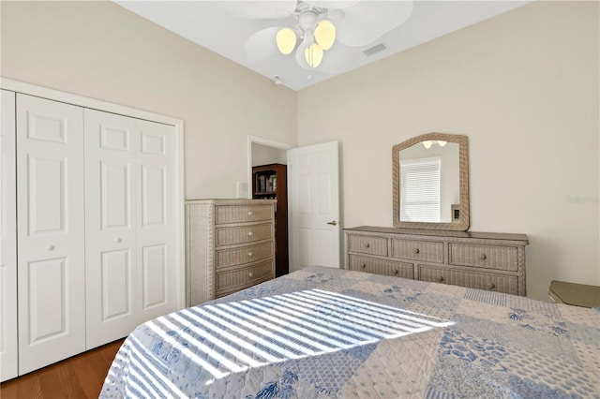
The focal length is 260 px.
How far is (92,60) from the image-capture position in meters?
2.12

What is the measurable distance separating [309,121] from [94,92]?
8.31 ft

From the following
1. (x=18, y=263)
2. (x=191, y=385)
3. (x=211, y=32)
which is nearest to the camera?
(x=191, y=385)

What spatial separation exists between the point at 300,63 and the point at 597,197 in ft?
8.37

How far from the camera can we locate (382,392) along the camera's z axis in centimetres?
70

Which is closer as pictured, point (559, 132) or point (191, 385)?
point (191, 385)

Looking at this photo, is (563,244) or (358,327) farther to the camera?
(563,244)

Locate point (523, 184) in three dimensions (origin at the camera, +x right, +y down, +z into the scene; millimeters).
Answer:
(2008, -130, 2367)

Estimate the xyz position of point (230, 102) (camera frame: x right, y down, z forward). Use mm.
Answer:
(-829, -1152, 3131)

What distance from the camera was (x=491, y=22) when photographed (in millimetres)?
2516

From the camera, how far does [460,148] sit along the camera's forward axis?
8.70 ft

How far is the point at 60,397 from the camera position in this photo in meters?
1.63

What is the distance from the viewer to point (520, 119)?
238cm

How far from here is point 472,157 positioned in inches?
103

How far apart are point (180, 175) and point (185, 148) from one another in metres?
0.29

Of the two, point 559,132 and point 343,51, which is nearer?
point 343,51

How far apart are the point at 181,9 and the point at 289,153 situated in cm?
207

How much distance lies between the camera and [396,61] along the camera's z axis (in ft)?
10.1

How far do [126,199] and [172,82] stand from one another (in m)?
1.23

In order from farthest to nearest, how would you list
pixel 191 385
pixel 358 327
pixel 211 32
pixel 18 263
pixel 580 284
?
pixel 211 32 → pixel 580 284 → pixel 18 263 → pixel 358 327 → pixel 191 385

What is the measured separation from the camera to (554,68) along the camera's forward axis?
7.36 feet

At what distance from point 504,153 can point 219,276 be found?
2.89 metres

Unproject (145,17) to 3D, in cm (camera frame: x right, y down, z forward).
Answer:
(-142, -167, 242)
